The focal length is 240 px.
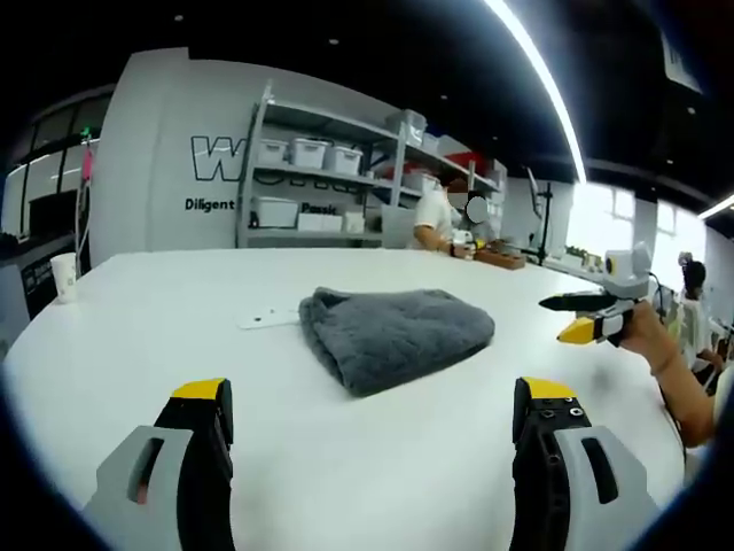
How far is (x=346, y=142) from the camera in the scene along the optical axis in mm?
2700

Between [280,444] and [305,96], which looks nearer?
[280,444]

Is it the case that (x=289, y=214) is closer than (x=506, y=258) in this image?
No

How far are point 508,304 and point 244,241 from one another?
187.8cm

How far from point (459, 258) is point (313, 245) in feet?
6.324

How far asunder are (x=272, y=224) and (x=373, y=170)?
162.2 centimetres

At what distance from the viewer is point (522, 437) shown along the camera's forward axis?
0.202 ft

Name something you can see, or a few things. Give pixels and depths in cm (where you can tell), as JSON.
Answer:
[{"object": "small white tag", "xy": [267, 318], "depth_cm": 32.6}, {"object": "grey towel", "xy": [395, 333], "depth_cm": 26.1}, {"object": "white table", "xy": [138, 333]}, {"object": "paper cup", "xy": [64, 276]}]

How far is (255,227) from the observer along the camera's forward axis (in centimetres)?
199.1

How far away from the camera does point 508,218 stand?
495.4 centimetres

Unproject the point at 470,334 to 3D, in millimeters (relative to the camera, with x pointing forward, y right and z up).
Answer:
(294, 130, -78)

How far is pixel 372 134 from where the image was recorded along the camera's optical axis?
2.353 metres

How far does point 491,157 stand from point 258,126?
4.803 meters

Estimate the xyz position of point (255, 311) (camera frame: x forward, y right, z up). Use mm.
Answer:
(339, -177, -56)

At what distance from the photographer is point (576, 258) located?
252.1 centimetres

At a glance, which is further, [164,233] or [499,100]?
[499,100]

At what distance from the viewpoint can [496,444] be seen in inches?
5.68

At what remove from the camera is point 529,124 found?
8.921ft
